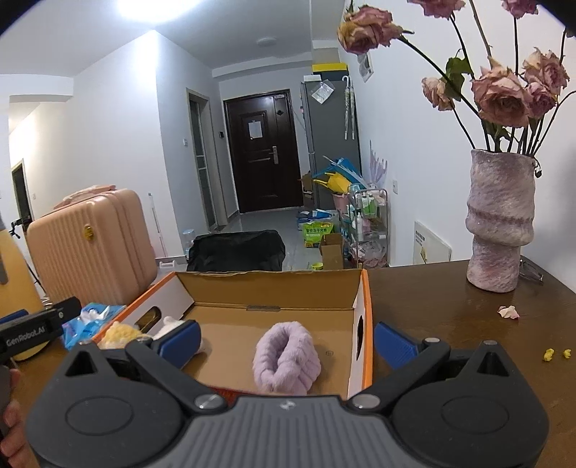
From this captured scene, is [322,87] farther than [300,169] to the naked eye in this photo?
No

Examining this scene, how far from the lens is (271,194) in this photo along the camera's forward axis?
4607 millimetres

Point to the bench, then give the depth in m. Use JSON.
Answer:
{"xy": [450, 317], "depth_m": 0.336}

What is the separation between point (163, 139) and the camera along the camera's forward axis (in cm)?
228.6

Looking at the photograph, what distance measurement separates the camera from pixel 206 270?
4.144 ft

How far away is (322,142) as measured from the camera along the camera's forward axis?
2.611 meters

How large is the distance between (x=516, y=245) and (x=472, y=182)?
5.14 inches

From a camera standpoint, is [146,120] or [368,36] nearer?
[368,36]

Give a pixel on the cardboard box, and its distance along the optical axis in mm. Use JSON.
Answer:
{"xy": [274, 288], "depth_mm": 410}

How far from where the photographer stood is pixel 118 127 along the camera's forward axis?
2.170 metres

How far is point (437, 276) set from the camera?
45.0 centimetres

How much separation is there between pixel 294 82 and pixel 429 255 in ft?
12.954

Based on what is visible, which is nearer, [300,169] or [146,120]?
[146,120]

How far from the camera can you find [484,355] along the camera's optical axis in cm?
6.8

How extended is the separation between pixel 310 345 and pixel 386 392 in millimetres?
223

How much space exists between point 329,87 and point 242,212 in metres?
2.877

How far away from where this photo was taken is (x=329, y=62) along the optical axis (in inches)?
108.21

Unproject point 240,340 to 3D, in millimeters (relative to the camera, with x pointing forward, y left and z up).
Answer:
(364, 69, -114)

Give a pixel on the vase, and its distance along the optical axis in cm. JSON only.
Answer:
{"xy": [499, 223], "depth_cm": 31.6}

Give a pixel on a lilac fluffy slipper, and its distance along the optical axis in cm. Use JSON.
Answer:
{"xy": [286, 358], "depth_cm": 24.6}

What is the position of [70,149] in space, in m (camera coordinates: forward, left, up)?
(2.244, 2.666, 1.352)
